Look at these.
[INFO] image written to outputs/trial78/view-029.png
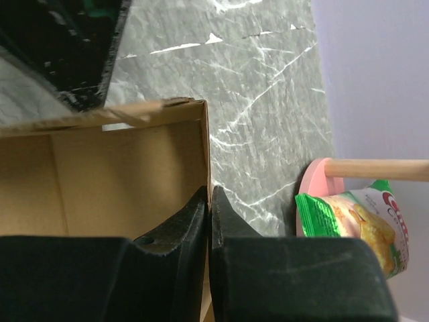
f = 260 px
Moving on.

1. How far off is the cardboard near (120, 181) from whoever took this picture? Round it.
18 cm.
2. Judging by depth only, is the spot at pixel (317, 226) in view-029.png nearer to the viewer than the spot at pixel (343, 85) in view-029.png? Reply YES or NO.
YES.
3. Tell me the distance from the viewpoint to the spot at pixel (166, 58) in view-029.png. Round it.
24 cm.
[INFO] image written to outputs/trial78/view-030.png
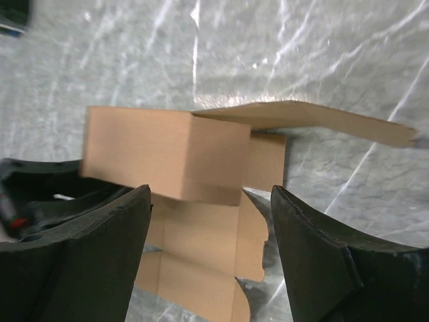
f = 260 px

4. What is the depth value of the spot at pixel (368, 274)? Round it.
5 cm.
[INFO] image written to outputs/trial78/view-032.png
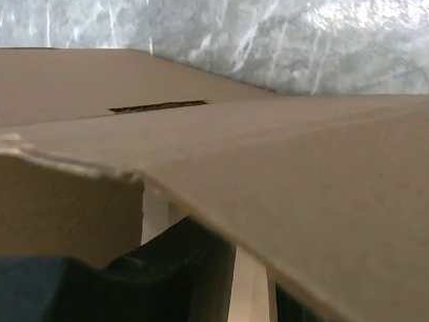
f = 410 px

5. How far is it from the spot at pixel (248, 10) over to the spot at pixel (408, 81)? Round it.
7 cm.
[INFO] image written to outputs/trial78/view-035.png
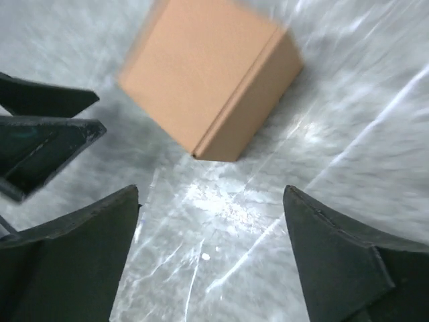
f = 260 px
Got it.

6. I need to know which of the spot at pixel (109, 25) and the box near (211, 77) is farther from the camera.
The spot at pixel (109, 25).
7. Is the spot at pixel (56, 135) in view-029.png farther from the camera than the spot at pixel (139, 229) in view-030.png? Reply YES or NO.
YES.
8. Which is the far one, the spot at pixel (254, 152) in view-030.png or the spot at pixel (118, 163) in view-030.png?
The spot at pixel (254, 152) in view-030.png.
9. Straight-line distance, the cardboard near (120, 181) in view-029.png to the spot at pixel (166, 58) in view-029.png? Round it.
12 cm.
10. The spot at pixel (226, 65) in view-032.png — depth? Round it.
16 cm.
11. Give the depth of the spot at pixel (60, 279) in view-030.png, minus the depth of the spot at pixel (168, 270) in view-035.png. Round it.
-20 cm.
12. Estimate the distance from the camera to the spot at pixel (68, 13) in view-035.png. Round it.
37 cm.
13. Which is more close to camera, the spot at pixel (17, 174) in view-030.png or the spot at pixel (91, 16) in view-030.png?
The spot at pixel (17, 174) in view-030.png.
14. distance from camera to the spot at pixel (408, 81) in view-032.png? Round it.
11 cm.
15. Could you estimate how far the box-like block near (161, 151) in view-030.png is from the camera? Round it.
18 cm.
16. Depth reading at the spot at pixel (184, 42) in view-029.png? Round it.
25 cm.
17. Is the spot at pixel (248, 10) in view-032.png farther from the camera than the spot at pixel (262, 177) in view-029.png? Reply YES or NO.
NO.
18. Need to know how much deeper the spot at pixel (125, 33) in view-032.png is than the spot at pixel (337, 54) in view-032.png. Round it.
9 cm.
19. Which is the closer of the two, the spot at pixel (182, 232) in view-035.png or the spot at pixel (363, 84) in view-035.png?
The spot at pixel (363, 84) in view-035.png.
